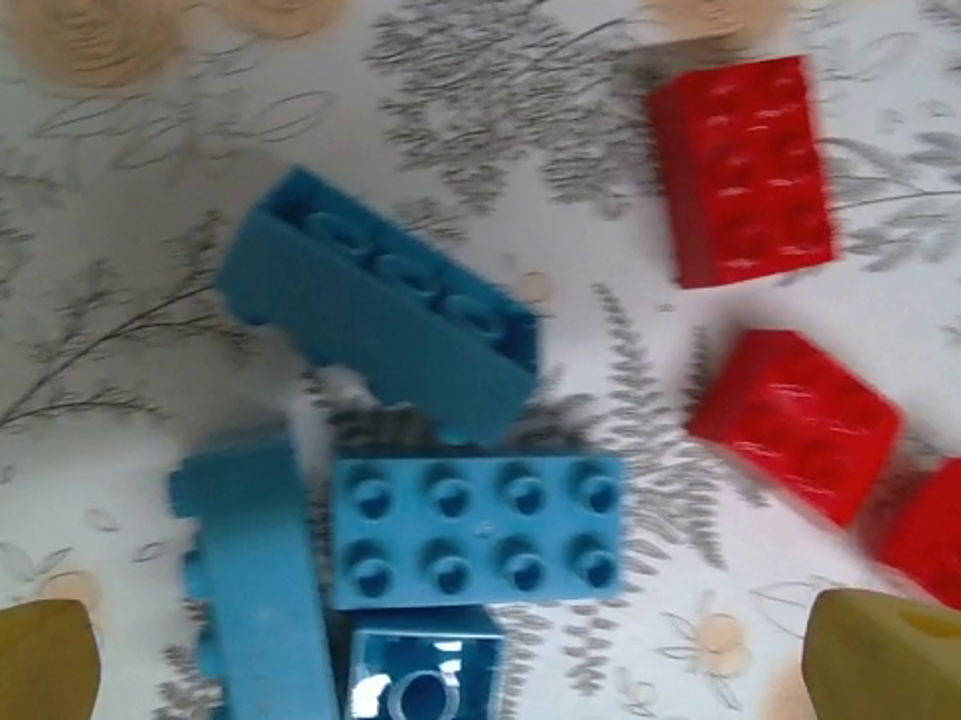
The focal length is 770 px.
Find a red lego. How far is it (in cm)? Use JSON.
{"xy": [733, 131], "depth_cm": 17.0}
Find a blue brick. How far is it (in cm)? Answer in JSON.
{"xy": [369, 298], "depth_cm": 14.2}
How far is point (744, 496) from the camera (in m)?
0.194
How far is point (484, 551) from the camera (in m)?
0.162
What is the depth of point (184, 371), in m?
0.170
